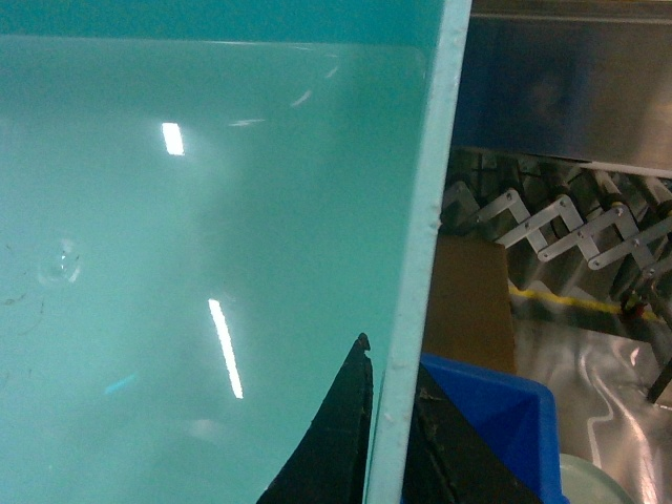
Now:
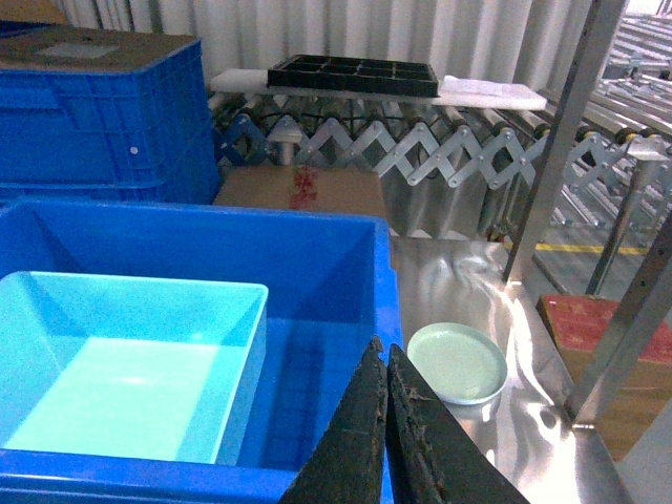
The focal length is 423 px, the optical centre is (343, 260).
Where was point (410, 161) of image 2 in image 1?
[543, 237]
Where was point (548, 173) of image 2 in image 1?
out of view
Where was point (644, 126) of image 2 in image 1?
out of view
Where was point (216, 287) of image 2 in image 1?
hidden
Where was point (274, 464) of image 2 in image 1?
out of view
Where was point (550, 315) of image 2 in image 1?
out of view
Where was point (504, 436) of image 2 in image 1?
out of view
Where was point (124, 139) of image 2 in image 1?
hidden
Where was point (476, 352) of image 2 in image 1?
[604, 500]
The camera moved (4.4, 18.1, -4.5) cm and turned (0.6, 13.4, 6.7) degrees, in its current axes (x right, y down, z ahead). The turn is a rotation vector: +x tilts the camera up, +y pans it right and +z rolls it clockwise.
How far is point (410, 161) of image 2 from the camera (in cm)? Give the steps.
Match in image 1: (543, 237)
Lens distortion: small
Corrected for the turn = (543, 237) rotated by (-0.6, -13.4, -6.7) degrees = (429, 227)
Disparity in y = 227 - 161 = 66 px
Pixels from centre = 227 - 260 = -33 px
Depth = (focal length × move down - pixels from centre × move ahead) / disparity = (423 × 18.1 - (-33) × (-4.5)) / 66 = (7656.3 - 148.5) / 66 = 7507.8 / 66 = 113.8 cm
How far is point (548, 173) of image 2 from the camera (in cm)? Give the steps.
Match in image 1: out of view, so can't triangulate
Depth ≈ 83.8 cm
